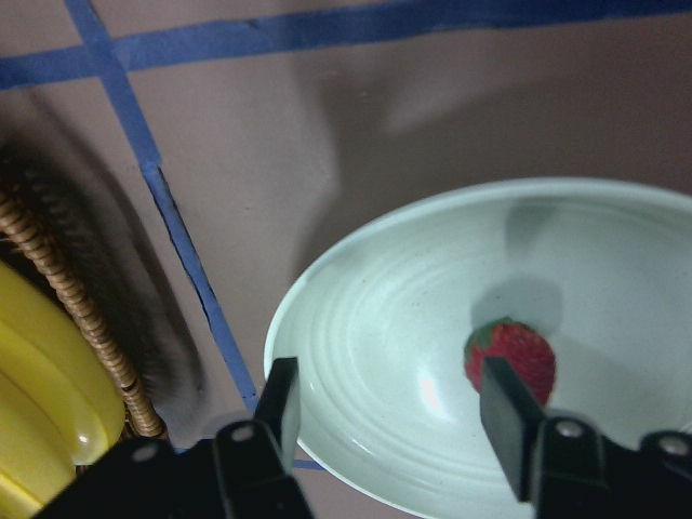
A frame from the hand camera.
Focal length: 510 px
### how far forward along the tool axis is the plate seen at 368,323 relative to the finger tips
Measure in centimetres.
4 cm.

